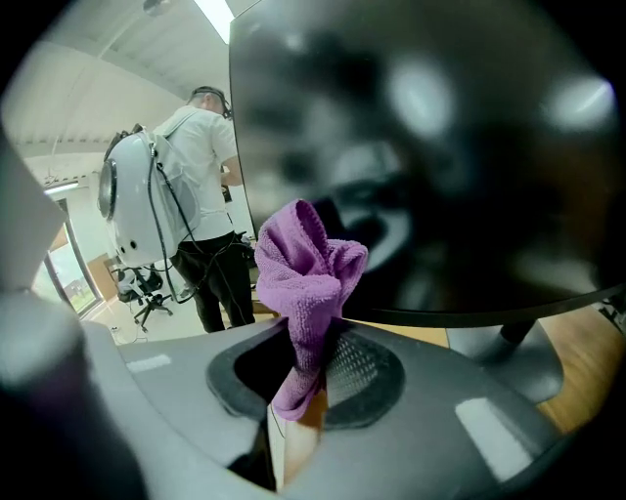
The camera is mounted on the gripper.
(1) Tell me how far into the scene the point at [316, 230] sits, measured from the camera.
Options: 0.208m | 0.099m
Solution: 0.099m
